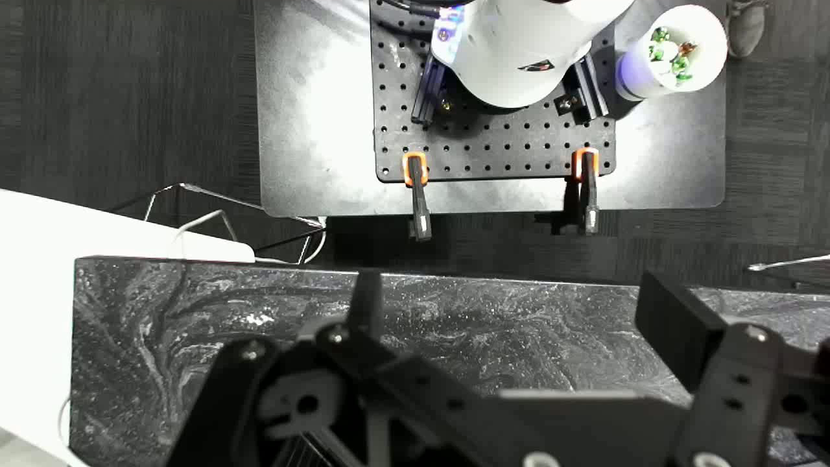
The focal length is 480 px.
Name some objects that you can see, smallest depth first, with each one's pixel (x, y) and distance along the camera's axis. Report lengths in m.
- white cylindrical container: [636, 80]; 0.556 m
- black perforated metal plate: [473, 139]; 0.588 m

